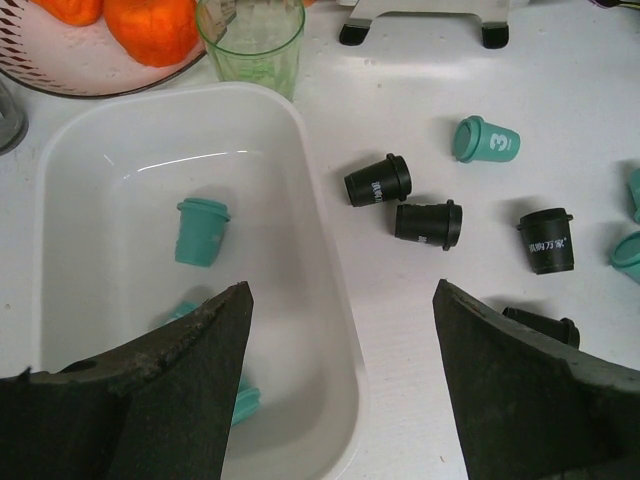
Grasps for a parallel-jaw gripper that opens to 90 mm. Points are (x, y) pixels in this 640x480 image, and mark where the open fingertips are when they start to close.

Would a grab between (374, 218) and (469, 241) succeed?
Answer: Yes

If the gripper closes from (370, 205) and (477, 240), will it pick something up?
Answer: No

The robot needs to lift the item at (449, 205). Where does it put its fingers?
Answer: [[421, 265], [428, 192]]

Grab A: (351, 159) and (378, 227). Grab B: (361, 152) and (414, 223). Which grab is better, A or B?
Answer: A

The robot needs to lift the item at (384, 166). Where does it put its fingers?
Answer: [[349, 151], [381, 235]]

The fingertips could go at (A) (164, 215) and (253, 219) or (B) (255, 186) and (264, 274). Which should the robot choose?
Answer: A

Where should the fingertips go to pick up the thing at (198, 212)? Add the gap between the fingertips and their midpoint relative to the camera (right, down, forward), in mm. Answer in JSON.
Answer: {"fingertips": [[170, 236], [244, 240]], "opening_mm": 52, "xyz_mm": [-79, -2, 276]}

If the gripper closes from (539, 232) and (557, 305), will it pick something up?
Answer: No

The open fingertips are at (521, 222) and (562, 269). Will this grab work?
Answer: No

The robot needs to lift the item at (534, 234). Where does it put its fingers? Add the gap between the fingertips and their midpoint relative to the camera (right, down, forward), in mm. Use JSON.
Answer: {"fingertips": [[497, 247], [580, 245]], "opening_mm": 64, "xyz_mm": [160, 4, 285]}

